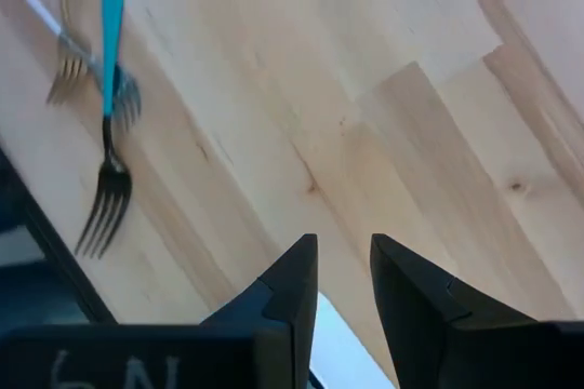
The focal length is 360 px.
Prompt: Can you tell if your hand is to the left of the teal handle near 115,16? True or false?
Response: false

Prompt: To land on the teal-handled fork near 115,185, should the teal handle near 115,16 move up or down on screen?
Response: down

Prompt: In this photo, is the gripper on the left or the right side of the teal-handled fork near 115,185?
Response: right

